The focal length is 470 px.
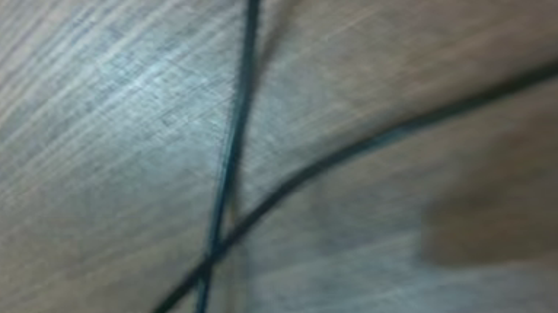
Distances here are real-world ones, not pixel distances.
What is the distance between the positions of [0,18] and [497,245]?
0.505ft

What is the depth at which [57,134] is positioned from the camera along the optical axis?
14.8cm

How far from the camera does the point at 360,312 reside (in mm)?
124

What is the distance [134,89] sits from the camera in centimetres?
13.1

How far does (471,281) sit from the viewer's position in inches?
4.37

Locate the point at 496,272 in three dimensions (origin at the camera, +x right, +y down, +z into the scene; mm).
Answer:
(48, 26, 108)

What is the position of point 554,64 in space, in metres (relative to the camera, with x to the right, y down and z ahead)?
(0.050, -0.017, 0.093)

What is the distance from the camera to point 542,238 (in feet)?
0.34

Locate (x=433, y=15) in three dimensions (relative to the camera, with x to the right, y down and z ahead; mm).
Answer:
(30, -28, 98)

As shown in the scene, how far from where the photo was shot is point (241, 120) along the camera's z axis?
0.12m

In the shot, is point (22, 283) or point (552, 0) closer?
point (552, 0)

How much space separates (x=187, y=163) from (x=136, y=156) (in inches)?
0.71

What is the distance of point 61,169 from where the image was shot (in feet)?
0.50

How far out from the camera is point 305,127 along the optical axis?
0.377ft

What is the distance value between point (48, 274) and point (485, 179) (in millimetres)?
154

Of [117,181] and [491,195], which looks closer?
[491,195]

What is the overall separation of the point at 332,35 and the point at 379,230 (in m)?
0.05

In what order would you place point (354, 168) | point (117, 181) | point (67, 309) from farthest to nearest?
point (67, 309)
point (117, 181)
point (354, 168)

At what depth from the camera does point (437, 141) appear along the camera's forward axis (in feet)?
0.34

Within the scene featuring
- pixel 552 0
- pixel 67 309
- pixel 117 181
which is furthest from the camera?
pixel 67 309

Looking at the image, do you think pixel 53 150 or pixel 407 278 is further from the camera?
pixel 53 150

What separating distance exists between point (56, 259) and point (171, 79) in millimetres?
91
